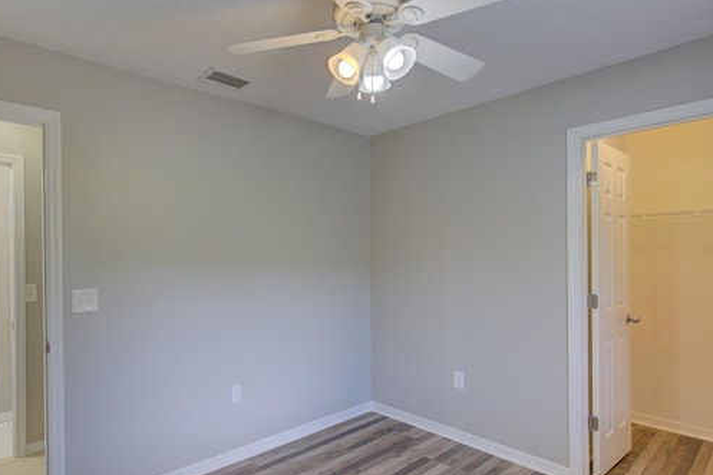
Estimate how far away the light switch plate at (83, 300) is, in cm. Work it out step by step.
Edge pixels: (71, 300), (99, 300)
Actual span ≈ 15.0 cm
Apparent span = 99 - 71 = 28 px
Focal length ≈ 420 px
Depth = focal length · actual span / apparent span = 420 · 15.0 / 28 = 225.0 cm
